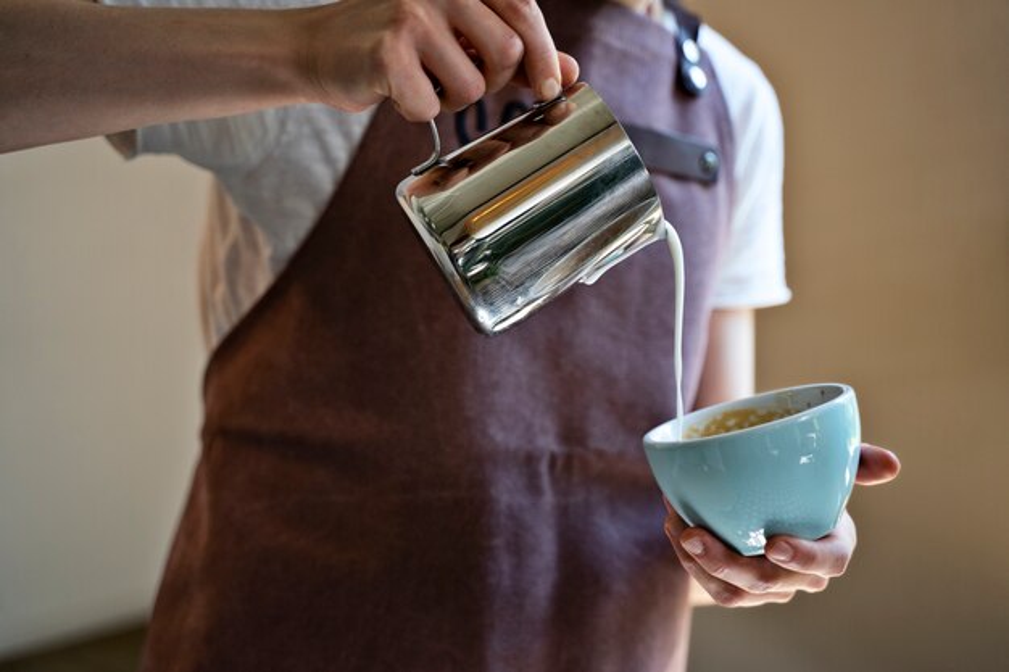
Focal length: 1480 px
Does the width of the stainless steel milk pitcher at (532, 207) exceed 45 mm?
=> Yes.
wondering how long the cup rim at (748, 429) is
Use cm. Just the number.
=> 10.5
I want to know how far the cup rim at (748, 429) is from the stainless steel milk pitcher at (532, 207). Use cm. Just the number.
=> 14.3
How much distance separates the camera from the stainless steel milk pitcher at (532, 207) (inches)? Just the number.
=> 26.6
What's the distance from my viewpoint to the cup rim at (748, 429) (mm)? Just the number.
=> 686
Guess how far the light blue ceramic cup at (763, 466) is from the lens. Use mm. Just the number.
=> 691
